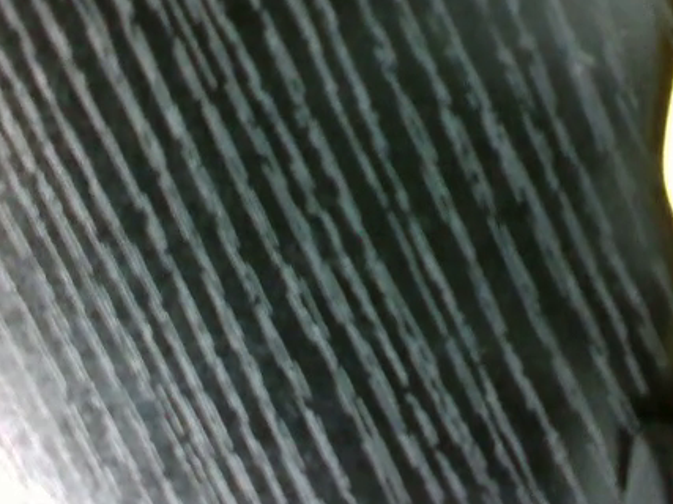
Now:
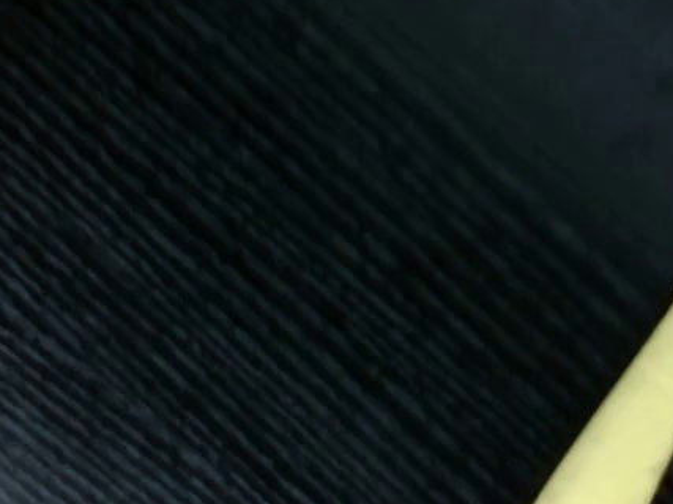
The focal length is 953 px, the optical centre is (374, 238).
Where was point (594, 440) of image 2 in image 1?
out of view
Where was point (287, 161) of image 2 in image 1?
[551, 422]
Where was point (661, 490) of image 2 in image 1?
out of view
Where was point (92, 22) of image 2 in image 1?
[331, 80]
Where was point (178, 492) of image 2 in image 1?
out of view
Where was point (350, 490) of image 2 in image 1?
out of view
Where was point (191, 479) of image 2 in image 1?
out of view
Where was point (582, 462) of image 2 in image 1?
out of view
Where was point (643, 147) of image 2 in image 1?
out of view
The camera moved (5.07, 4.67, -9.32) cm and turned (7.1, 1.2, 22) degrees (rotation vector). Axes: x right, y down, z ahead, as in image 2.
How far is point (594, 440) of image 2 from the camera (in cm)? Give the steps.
In image 1: out of view, so can't triangulate
Depth by eye ≈ 21.6 cm
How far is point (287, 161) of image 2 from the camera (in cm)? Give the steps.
In image 1: (551, 422)
Lens distortion: small
With the camera's turn undone = (551, 422) rotated by (-7.1, -1.2, -22) degrees = (615, 465)
Parallax in x = 615 − 287 = 328 px
Pixels from centre = 615 − 374 = 241 px
Depth = (focal length × move right − pixels from centre × move ahead) / parallax = (953 × 5.07 − 241 × (-9.32)) / 328 = (4831.71 − (-2246.12)) / 328 = 7077.83 / 328 = 21.6 cm
